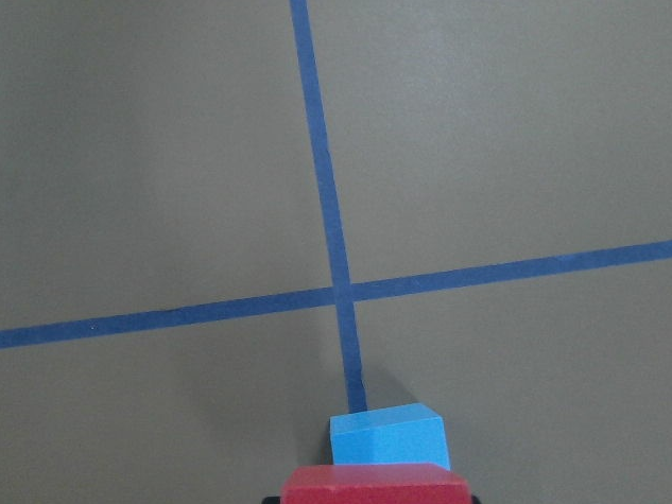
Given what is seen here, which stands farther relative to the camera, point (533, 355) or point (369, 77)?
point (369, 77)

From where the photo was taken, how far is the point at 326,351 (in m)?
0.25

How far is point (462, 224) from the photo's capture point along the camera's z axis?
262mm

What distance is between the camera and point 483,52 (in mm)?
278

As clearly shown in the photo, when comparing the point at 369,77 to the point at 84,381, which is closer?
the point at 84,381

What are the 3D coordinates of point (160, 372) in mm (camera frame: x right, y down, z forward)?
(-88, 61, 248)

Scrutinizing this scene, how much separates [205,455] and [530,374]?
0.17 meters

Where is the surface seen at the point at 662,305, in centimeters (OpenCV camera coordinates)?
(17.1, 2.8, 25.7)

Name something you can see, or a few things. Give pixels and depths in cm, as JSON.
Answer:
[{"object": "red block", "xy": [376, 486], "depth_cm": 14.6}, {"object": "blue block", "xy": [388, 438], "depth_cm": 19.9}]

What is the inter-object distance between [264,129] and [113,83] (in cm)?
8.8

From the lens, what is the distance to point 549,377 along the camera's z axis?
0.25 m

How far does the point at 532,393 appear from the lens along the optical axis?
9.82 inches

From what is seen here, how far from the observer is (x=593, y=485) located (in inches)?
9.56

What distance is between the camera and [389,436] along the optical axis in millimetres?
199

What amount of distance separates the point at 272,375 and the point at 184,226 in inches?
3.55

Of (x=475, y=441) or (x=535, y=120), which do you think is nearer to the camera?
(x=475, y=441)

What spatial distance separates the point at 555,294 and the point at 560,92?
0.370 feet

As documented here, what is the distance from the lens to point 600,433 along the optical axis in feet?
0.81
